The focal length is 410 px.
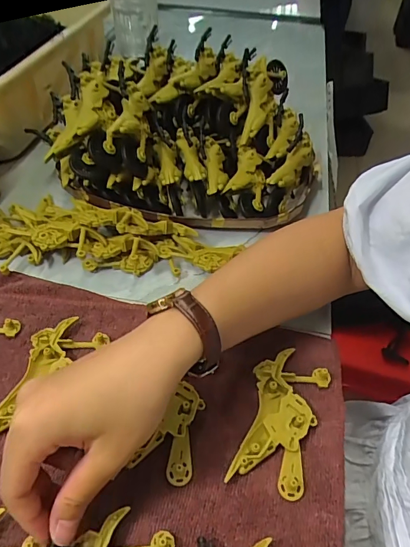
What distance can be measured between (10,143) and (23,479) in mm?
406

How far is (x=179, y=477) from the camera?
0.868 feet

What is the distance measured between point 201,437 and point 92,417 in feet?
0.348

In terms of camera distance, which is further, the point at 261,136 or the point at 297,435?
the point at 261,136

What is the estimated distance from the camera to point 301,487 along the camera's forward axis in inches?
10.35

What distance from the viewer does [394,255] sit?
28.4cm

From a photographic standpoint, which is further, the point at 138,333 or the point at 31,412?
the point at 138,333

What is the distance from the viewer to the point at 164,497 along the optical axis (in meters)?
0.259

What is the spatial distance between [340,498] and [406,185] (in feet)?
0.698

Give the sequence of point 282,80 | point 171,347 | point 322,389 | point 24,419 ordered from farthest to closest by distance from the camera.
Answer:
point 282,80 → point 322,389 → point 171,347 → point 24,419

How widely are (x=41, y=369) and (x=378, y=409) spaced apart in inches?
12.50

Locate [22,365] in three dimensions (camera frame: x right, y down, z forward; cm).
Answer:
(-14.1, 7.1, 31.7)

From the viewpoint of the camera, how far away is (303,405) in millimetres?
293

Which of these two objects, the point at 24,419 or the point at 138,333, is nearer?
the point at 24,419

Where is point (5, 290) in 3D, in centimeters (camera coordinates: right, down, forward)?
(-17.6, 1.5, 36.2)

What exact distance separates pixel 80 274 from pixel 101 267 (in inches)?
0.80

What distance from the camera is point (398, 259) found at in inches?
11.15

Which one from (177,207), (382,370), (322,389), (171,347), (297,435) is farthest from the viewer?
(382,370)

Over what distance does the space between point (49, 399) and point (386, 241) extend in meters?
0.237

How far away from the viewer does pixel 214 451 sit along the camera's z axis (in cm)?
28.1

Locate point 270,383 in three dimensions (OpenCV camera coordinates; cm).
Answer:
(4.8, 8.1, 30.2)

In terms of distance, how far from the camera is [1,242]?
1.284ft

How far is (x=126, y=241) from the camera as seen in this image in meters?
0.390
